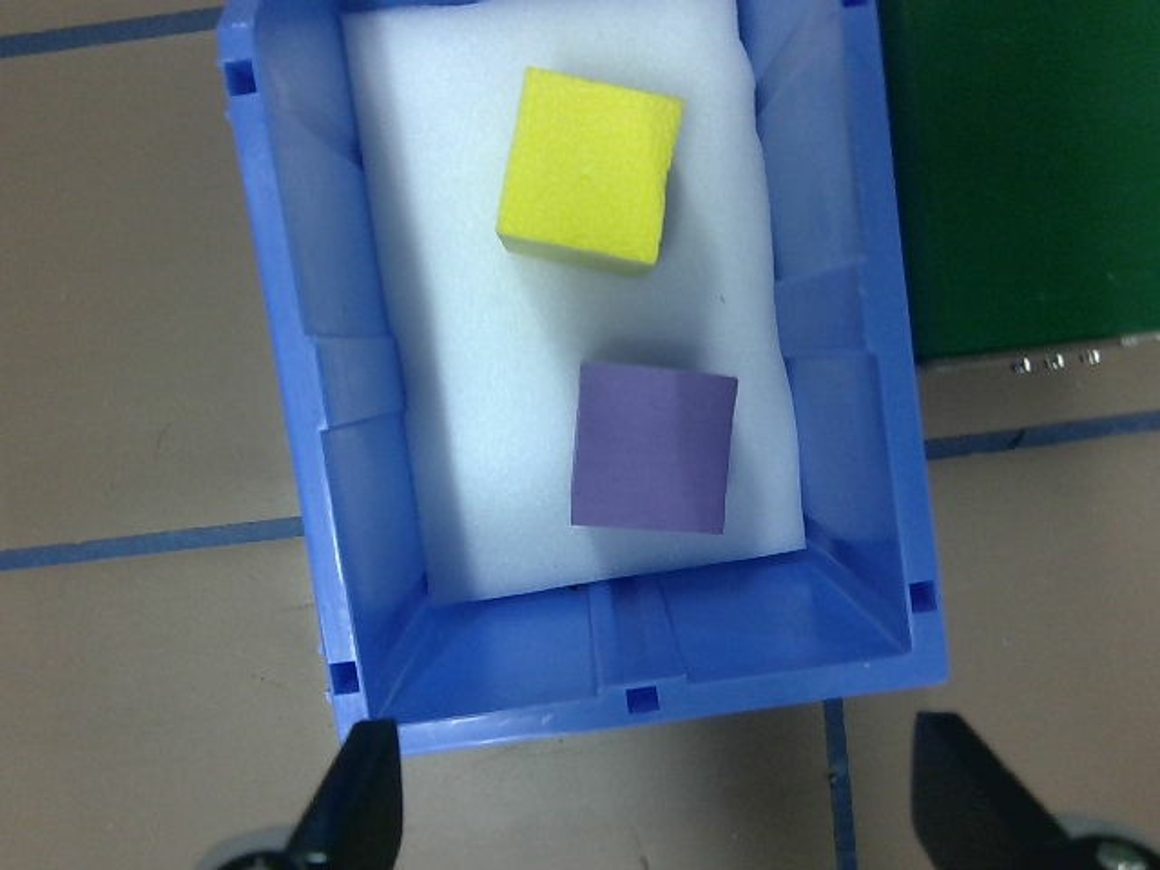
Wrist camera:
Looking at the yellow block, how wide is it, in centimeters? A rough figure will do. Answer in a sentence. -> The breadth of the yellow block is about 6 centimeters.
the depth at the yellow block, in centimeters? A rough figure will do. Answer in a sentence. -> The yellow block appears at a camera distance of 31 centimeters.
